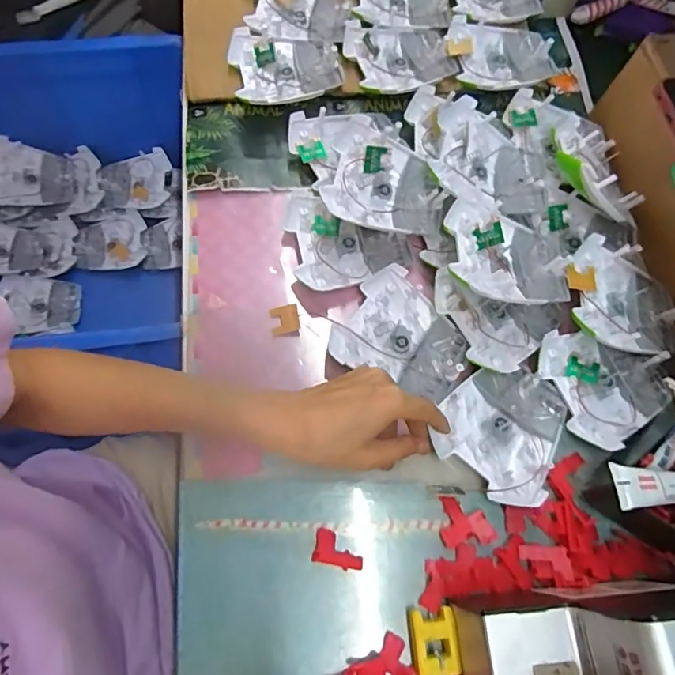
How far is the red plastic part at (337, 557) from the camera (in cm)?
37.8
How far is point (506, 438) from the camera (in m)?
0.391
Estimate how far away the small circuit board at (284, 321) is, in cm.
43.8
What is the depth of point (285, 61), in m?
0.517
